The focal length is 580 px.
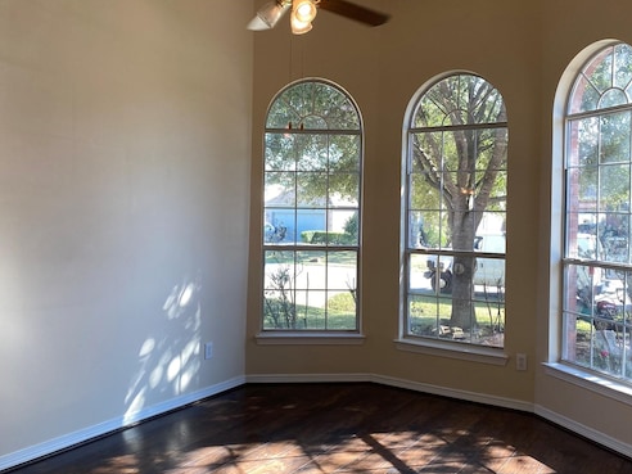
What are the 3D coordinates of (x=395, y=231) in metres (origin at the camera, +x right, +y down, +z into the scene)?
(0.64, -0.04, 4.75)

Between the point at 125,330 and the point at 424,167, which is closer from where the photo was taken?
the point at 125,330

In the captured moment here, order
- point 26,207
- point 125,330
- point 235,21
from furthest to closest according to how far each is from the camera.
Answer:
point 235,21 → point 125,330 → point 26,207

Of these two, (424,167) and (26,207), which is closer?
(26,207)

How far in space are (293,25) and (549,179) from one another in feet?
7.82

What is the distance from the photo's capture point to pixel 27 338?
321 centimetres

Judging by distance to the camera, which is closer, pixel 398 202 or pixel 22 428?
pixel 22 428

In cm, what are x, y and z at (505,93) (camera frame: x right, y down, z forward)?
(140, -107, 428)

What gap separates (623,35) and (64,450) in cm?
413

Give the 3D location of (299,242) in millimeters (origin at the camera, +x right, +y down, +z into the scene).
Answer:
(-136, 42, 4875)

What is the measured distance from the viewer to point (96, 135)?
3.54 meters

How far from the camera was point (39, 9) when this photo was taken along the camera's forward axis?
3171mm

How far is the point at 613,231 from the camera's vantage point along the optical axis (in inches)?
146

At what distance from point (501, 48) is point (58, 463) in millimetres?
4001

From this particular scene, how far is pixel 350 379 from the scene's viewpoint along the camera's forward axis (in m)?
4.90

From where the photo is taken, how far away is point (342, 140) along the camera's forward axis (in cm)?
486

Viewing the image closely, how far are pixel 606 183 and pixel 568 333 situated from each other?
1.07 metres

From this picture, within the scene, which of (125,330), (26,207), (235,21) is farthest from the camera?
(235,21)

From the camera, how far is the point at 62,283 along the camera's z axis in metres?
3.38

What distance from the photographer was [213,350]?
4513 mm

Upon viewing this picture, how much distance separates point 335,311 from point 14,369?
2536 millimetres

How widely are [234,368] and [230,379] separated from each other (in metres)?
0.09

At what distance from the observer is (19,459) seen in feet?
10.5
